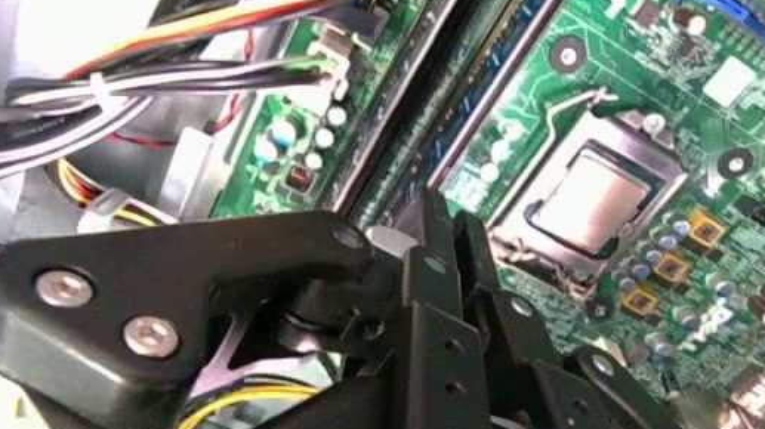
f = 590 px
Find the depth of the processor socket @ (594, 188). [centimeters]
20.7 centimeters
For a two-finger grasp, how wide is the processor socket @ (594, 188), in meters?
0.065 meters
